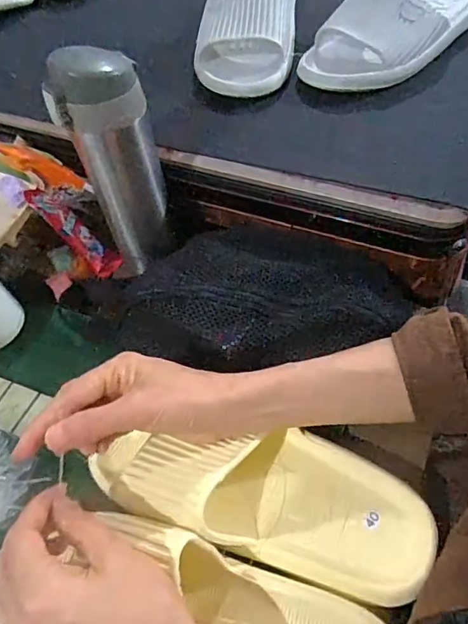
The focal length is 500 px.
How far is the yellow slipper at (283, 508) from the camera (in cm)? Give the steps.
Edges: (110, 442), (432, 567)
True span across the line of sight ≈ 24.8 cm
Apparent span = √((432 − 110)² + (567 − 442)²) = 345 px
Distance = focal length × true span / apparent span = 500 × 24.8 / 345 = 35.9 cm
